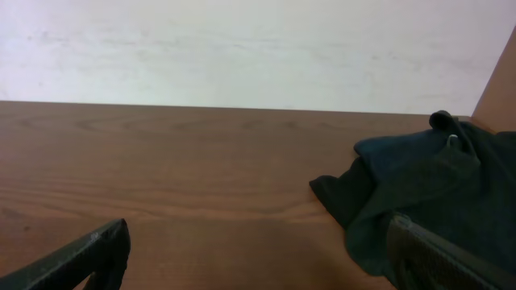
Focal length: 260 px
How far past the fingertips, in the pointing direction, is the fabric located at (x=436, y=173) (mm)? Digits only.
188

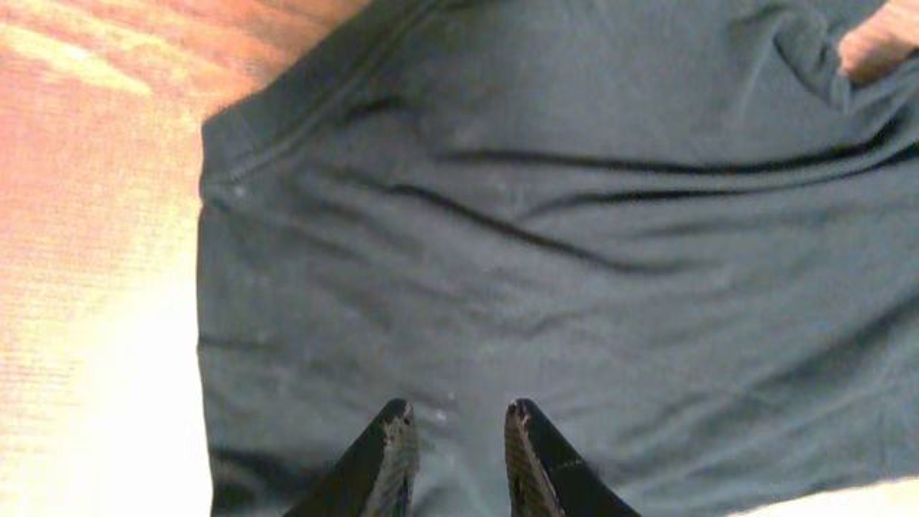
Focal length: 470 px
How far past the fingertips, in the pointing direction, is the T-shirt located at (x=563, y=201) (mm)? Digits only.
145

